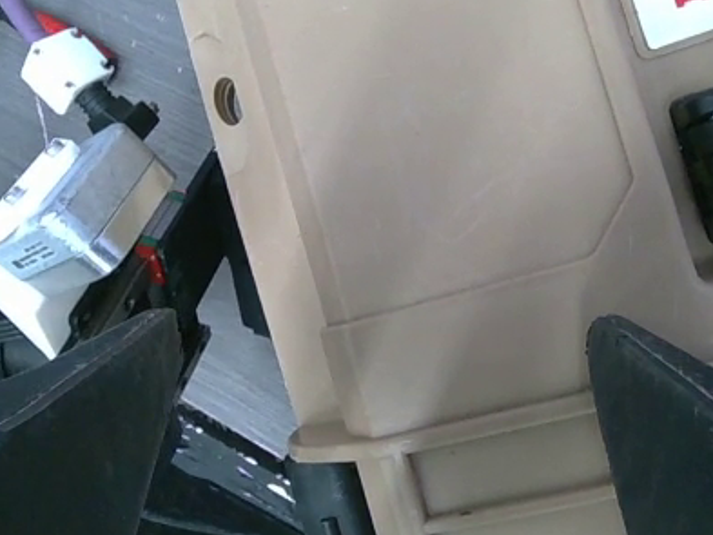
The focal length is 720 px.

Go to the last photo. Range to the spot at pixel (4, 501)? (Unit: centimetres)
~8.7 cm

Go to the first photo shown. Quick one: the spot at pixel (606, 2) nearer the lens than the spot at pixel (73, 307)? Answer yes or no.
Yes

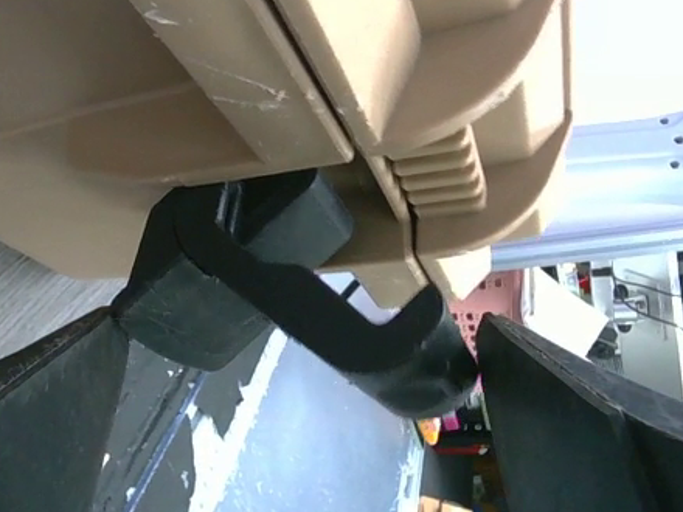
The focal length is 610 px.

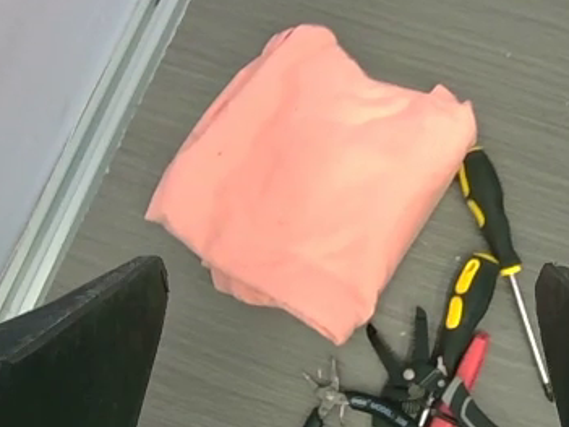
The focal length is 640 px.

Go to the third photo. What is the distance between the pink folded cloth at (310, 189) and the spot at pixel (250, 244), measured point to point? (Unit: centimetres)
~6.1 cm

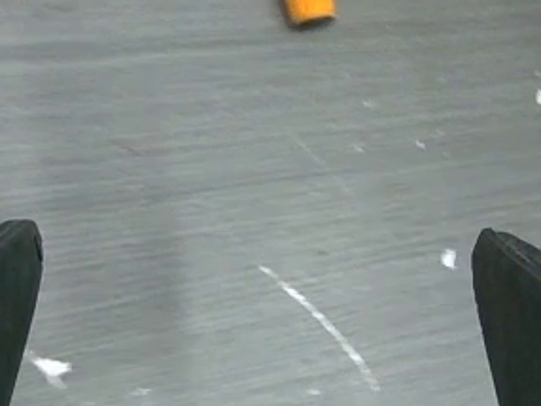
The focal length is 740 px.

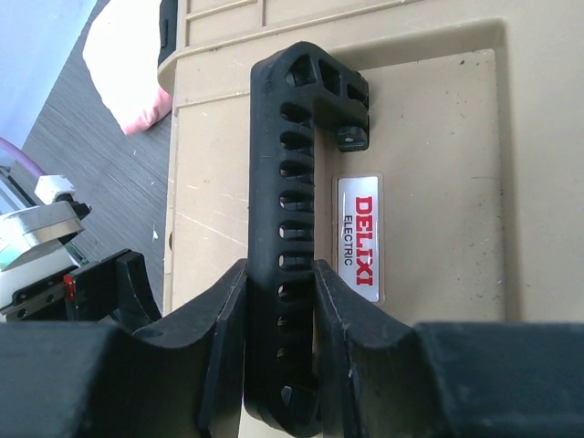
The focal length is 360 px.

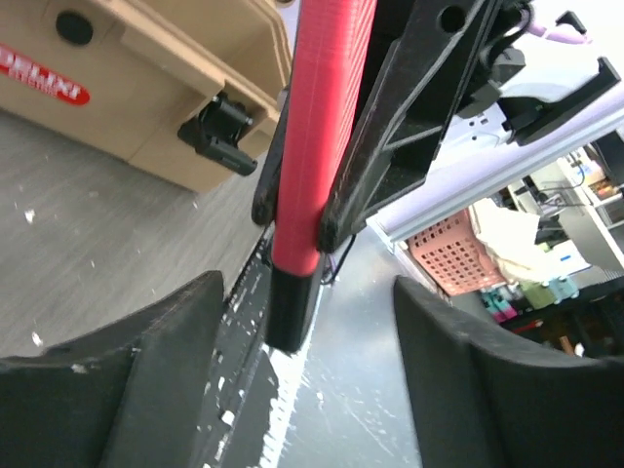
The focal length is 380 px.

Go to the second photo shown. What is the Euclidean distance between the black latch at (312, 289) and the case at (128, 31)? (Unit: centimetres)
~6.3 cm

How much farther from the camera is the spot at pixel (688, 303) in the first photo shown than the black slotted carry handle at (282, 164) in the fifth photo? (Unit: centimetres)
2.7 cm

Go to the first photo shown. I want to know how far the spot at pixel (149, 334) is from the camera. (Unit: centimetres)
~13.5 cm

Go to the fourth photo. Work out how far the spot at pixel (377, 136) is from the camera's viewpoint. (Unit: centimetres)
~35.4 cm

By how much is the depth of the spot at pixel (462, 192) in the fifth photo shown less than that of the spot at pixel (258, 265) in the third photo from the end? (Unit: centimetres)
17.2 cm

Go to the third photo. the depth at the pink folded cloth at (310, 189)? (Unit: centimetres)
~48.1 cm

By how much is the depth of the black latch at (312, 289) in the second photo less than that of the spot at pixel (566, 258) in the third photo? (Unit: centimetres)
35.4 cm

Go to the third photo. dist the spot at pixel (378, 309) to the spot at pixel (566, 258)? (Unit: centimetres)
~15.4 cm

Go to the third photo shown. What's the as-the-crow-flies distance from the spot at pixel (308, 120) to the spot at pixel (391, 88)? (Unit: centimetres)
~7.2 cm

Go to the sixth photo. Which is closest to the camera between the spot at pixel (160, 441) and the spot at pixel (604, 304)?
The spot at pixel (160, 441)

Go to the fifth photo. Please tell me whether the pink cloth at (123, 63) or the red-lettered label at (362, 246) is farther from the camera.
The pink cloth

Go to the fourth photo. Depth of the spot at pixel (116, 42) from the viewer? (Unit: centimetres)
~31.4 cm

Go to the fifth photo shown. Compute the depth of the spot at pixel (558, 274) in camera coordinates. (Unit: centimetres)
~13.1 cm

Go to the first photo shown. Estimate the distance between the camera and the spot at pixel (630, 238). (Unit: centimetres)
~14.7 cm

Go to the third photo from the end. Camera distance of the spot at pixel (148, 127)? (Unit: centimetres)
~31.6 cm

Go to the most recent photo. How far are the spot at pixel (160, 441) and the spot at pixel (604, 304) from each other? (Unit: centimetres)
~462.1 cm

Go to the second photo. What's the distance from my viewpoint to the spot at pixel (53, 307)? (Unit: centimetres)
~26.7 cm

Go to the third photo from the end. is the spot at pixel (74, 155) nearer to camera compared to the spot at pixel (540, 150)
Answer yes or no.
Yes

